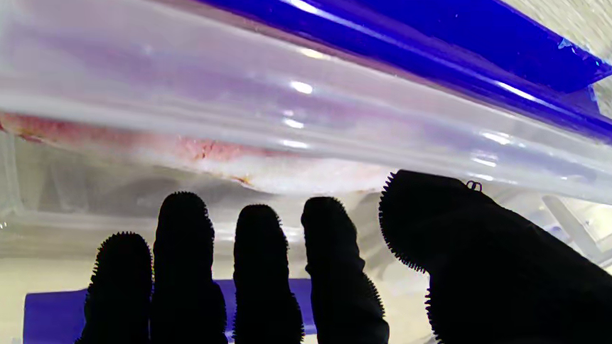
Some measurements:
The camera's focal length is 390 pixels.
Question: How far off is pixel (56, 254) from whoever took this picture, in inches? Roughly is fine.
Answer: I'd say 6 in.

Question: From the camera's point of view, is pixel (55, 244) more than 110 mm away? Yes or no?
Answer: yes

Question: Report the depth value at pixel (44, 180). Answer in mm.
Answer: Maybe 129 mm.

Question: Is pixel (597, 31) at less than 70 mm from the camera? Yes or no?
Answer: no

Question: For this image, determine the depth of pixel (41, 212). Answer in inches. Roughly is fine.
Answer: It's 6 in away.

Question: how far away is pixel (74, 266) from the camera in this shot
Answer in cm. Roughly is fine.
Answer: 17 cm or so.

